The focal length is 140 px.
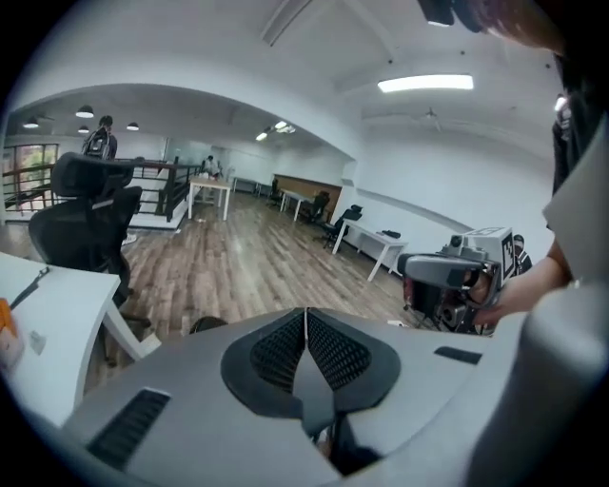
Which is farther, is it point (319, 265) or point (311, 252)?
point (311, 252)

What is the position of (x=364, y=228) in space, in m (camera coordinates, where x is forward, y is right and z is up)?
(2.398, 1.029, 0.220)

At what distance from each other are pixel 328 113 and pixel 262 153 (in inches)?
170.06

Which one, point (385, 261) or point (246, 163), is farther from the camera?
point (246, 163)

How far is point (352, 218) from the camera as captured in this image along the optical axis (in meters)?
3.280

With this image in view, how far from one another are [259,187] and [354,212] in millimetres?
4813

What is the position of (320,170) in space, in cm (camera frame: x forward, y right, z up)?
(452.7, 46.8, 239.4)

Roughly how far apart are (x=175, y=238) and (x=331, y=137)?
3.353 meters

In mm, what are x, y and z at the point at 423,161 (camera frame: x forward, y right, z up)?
(2160, 2363, 1615)

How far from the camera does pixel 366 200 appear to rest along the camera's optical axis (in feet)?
10.918

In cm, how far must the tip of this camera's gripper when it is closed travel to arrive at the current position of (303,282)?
170.6

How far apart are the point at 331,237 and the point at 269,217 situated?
1913mm

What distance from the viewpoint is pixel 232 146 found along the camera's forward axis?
16.386ft

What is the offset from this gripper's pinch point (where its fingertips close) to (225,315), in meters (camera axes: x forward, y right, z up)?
(0.865, -0.658, -0.540)

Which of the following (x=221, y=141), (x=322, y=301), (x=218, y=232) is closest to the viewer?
(x=322, y=301)

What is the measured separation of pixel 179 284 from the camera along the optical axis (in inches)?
40.56

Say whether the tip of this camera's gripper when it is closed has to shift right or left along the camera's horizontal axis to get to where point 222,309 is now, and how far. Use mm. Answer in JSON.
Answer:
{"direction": "left", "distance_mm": 702}

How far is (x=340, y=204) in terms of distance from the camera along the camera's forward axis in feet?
12.936

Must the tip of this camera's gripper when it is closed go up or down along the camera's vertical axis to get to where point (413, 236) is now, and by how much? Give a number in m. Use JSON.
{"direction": "up", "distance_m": 0.153}

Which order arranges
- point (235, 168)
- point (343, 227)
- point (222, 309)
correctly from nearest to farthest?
point (222, 309) → point (343, 227) → point (235, 168)

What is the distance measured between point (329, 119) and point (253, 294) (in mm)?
3327

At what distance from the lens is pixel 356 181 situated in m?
3.440

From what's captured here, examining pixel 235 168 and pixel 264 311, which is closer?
pixel 264 311

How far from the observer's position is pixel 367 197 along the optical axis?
3.306 metres

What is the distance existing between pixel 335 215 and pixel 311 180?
5.714 feet

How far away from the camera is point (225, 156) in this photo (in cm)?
532.8

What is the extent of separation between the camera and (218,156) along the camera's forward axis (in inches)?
206.85
